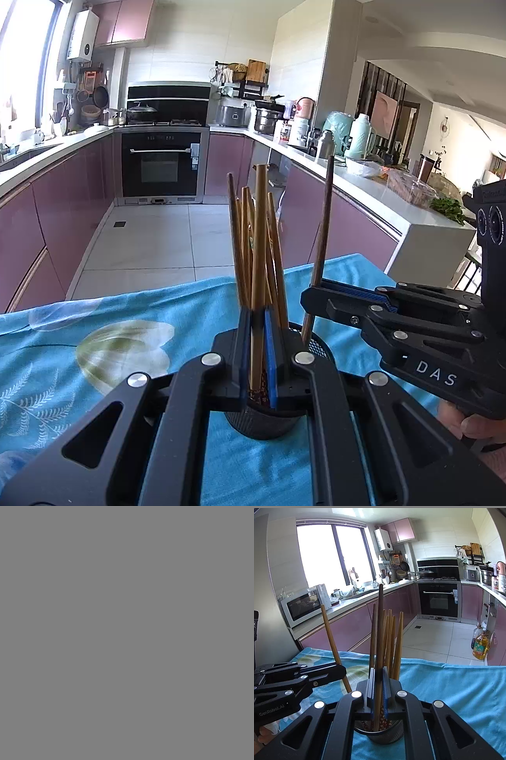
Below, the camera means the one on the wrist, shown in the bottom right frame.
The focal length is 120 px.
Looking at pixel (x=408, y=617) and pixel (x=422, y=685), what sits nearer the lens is pixel (x=422, y=685).
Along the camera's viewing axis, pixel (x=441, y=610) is 205.0 cm out.
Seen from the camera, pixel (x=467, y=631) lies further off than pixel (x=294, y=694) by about 154.0 cm.
